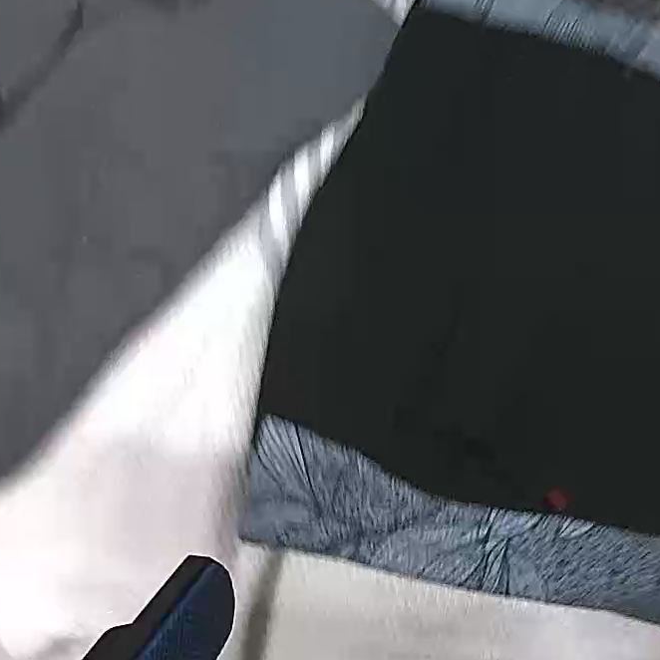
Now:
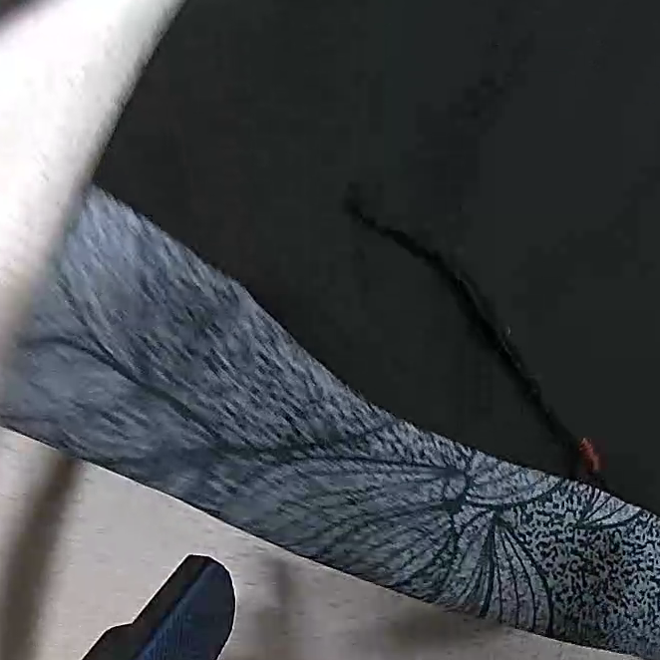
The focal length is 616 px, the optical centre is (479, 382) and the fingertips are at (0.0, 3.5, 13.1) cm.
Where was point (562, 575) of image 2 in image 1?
[550, 567]
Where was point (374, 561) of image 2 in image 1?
[444, 575]
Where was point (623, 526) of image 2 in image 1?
[582, 536]
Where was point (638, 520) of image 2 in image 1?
[592, 531]
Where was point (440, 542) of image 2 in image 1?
[478, 560]
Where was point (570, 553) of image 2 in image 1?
[552, 555]
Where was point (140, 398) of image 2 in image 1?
[318, 516]
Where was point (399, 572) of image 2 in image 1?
[458, 578]
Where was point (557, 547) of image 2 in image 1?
[545, 553]
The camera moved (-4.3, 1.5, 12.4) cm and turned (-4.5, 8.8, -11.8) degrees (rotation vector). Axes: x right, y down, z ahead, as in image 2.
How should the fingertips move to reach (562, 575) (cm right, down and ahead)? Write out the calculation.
Match in image 1: (550, 567)
Lens distortion: small
With the camera's turn undone = (550, 567) rotated by (4.5, -8.8, 11.8) degrees = (422, 516)
Parallax in x = 422 − 562 = -140 px
Pixels from centre = 422 − 479 = -57 px
Depth = (focal length × move right − pixels from centre × move ahead) ÷ parallax = (616 × (-4.3) − (-57) × 12.4) ÷ (-140) = (-2648.8 − (-706.8)) ÷ (-140) = -1942 ÷ (-140) = 13.9 cm
Right of the camera ≈ 2.0 cm
Down from the camera ≈ 4.6 cm
From the fingertips = (right, down, depth) − fingertips = (2.0, 4.6, 13.9) − (0.0, 3.5, 13.1) = (2.0, 1.1, 0.8) cm
If I closed now, would that point be between the fingertips? maybe
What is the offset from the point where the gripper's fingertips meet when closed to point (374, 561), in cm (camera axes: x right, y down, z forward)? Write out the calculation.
Match in image 1: (444, 575)
Lens distortion: too large to triangulate
Estimated depth ≈ 12.5 cm
Right of the camera ≈ -2.2 cm
Down from the camera ≈ 3.8 cm
From the fingertips = (right, down, depth) − fingertips = (-2.2, 3.8, 12.5) − (0.0, 3.5, 13.1) = (-2.2, 0.3, -0.6) cm
If I closed now, would that point be between the fingertips? maybe
